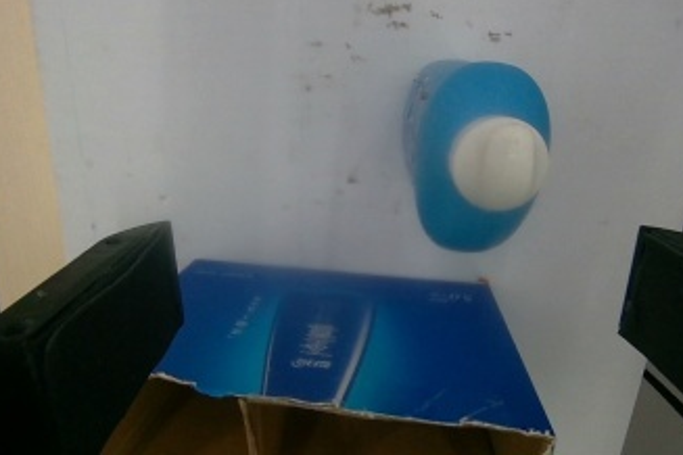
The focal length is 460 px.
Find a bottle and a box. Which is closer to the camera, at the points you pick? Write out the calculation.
Bottle: pixel (479, 157), depth ~ 15.2 cm
Box: pixel (360, 345), depth ~ 27.3 cm
Depths: 15.2 < 27.3
Answer: bottle
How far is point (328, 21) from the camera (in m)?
0.324
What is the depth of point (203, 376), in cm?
23.3
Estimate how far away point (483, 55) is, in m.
0.322
